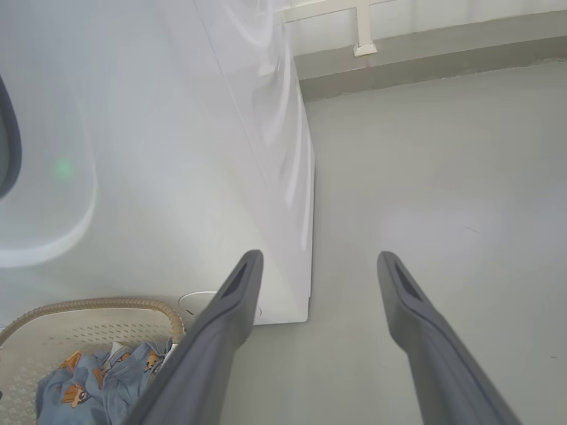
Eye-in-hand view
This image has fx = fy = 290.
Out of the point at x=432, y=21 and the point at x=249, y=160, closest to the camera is the point at x=249, y=160.
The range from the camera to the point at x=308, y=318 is 423 mm.
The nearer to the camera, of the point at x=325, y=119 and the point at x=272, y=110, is the point at x=272, y=110.
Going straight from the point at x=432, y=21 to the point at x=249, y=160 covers 992 mm.
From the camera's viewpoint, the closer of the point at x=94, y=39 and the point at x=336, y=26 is the point at x=94, y=39.
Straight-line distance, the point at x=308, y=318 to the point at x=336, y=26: 852 mm.
